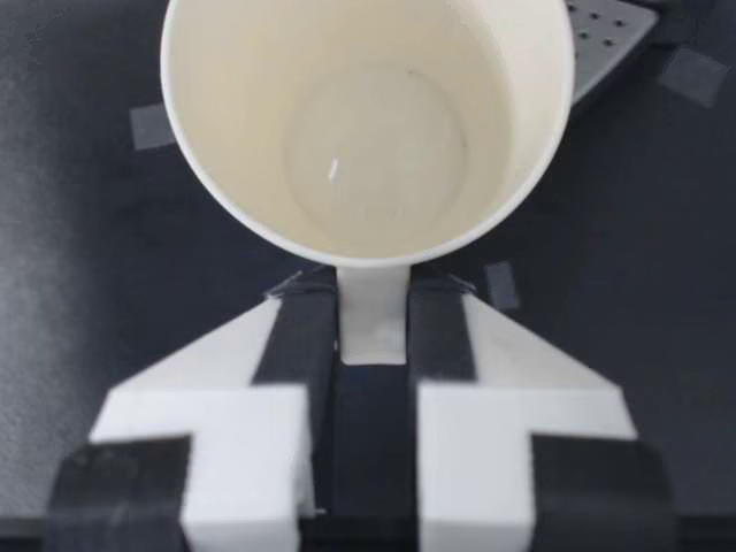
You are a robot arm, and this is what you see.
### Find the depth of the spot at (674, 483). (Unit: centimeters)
27.9

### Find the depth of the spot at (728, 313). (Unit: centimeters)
28.5

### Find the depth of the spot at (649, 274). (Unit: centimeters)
29.1

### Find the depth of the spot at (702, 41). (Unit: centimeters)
29.8

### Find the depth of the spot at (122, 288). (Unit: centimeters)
31.2

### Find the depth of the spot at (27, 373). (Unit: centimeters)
31.2

